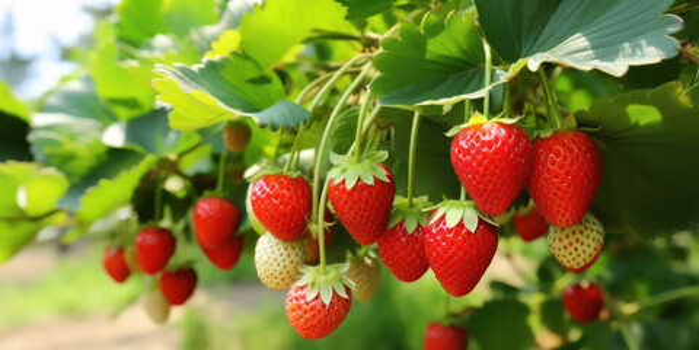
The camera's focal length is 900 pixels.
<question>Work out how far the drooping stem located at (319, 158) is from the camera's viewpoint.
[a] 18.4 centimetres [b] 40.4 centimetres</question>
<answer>b</answer>
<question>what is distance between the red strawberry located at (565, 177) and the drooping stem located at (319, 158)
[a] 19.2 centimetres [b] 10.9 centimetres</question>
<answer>b</answer>
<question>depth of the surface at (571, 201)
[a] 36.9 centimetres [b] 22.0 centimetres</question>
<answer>a</answer>
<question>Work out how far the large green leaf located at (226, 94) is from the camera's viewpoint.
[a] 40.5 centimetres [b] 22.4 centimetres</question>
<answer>a</answer>
